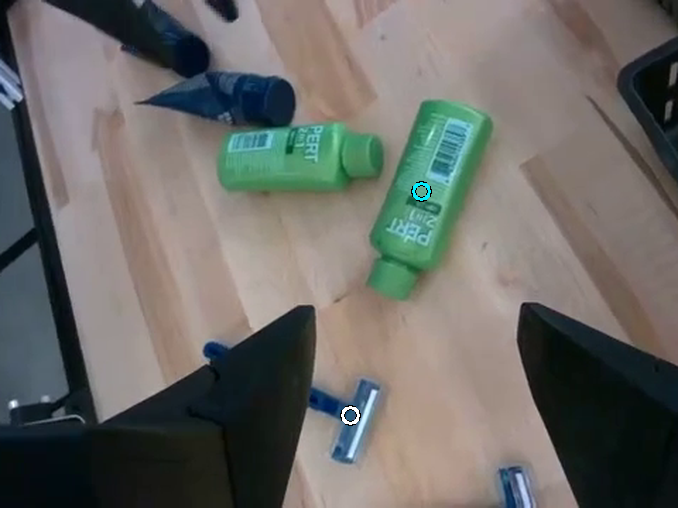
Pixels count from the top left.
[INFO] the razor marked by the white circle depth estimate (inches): 8.9
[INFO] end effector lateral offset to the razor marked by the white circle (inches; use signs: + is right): -1.1
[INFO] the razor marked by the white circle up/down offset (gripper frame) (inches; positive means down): +3.9
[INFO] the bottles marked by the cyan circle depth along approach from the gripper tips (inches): 4.6
